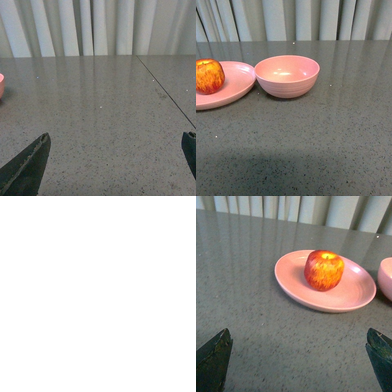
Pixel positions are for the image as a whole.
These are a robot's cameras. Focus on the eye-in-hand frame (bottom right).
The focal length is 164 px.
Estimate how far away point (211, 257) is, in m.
0.386
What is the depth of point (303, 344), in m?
0.227
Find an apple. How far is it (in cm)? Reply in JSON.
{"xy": [324, 270], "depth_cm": 27.1}
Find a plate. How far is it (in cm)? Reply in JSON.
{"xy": [289, 274], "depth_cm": 34.0}
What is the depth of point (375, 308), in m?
0.298
